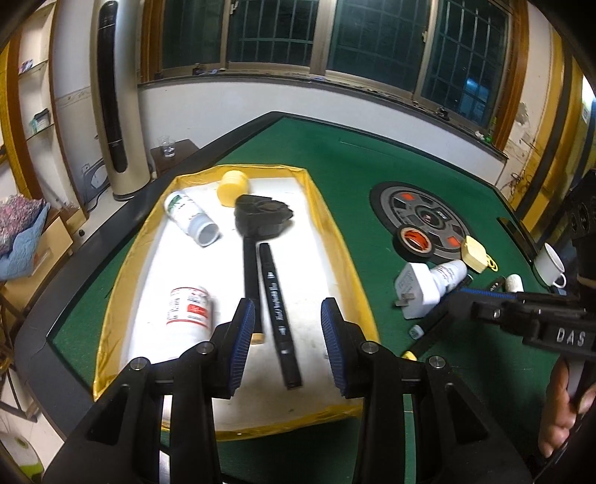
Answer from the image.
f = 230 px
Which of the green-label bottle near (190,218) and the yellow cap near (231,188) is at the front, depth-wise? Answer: the green-label bottle
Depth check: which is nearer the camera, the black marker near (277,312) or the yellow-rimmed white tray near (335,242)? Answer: the black marker
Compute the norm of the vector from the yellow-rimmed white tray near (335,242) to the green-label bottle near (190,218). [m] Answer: roughly 0.149 metres
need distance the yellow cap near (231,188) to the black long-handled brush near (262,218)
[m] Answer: roughly 0.074 metres
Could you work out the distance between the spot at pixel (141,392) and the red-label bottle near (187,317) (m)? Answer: roughly 0.096 metres
